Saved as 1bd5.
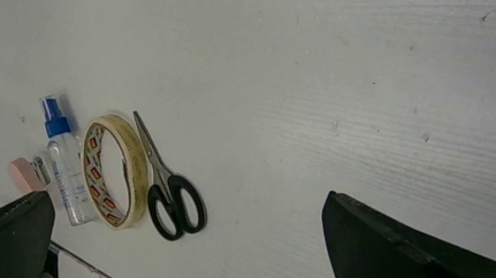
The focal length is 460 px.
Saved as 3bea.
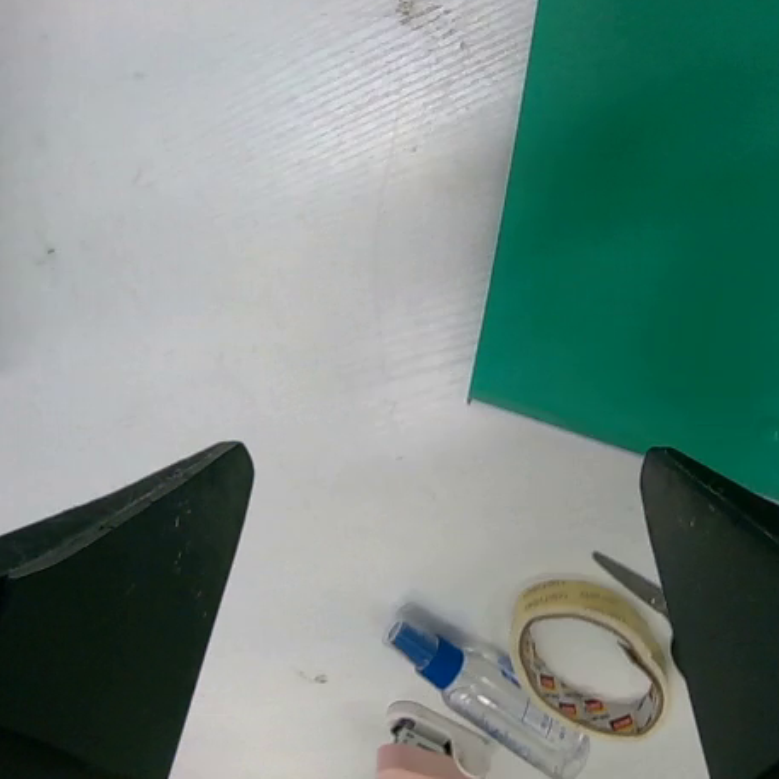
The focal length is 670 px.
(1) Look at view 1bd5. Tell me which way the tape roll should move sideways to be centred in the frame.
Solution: Right.
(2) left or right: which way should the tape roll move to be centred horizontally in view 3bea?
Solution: Left.
